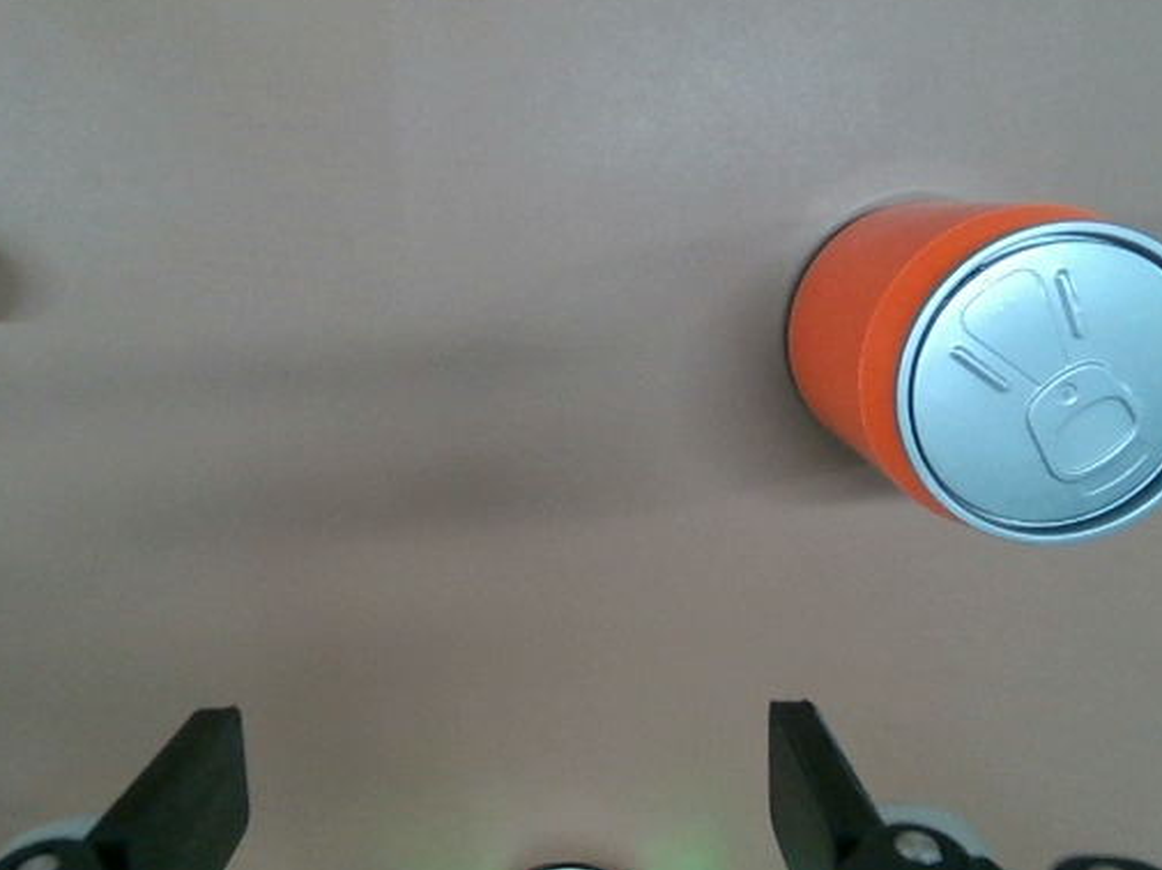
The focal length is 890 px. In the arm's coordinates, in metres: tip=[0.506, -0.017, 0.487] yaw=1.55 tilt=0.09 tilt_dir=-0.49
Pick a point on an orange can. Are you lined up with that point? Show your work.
Orange can: pixel (1025, 360)
Going straight down, the gripper lands at: (573, 341)
Gap right in the image: about 0.227 m
Gap up in the image: about 0.019 m, after correcting for the viewing angle (in raw pixels, the point is below the landing spot)
Image right, in the arm's axes = (cos(yaw), sin(yaw)) = (cos(1.55), sin(1.55)) = (0.021, 1.000)
Image up, in the arm's axes = (-sin(yaw), cos(yaw)) = (-1.000, 0.021)
Move = gap right * image right + gap up * image up = 0.227 * (0.021, 1.000) + 0.019 * (-1.000, 0.021) = (-0.014, 0.227) m
Goal = tip + move = (0.506, -0.017) + (-0.014, 0.227) = (0.492, 0.210) m
Length of the move = sqrt((-0.014)^2 + 0.227^2) = 0.227 m
Lined up (within 0.02 m)? 0.227 >= 0.02, so no
